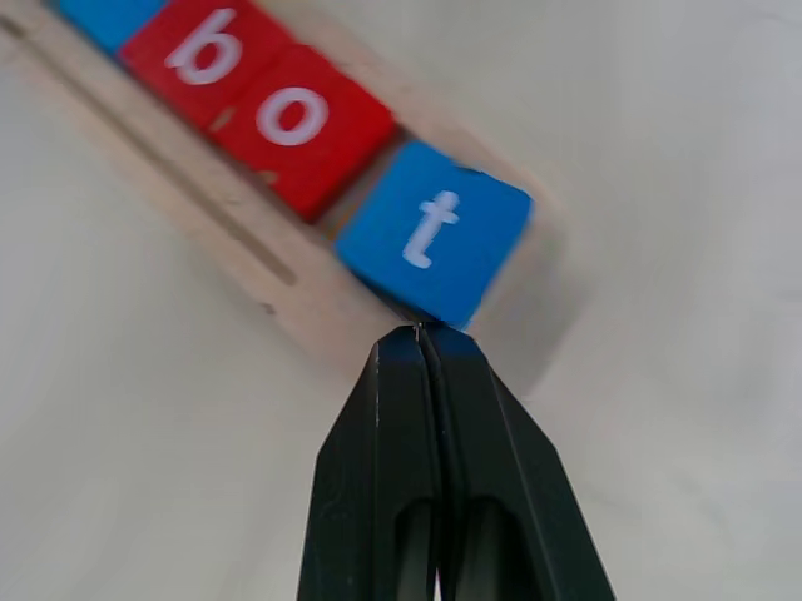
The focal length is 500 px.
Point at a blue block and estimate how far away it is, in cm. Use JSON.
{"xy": [439, 226], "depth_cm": 10.2}
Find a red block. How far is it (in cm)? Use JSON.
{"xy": [202, 50], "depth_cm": 11.7}
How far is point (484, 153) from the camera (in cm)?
11.8
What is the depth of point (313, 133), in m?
0.112
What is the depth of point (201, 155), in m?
0.116
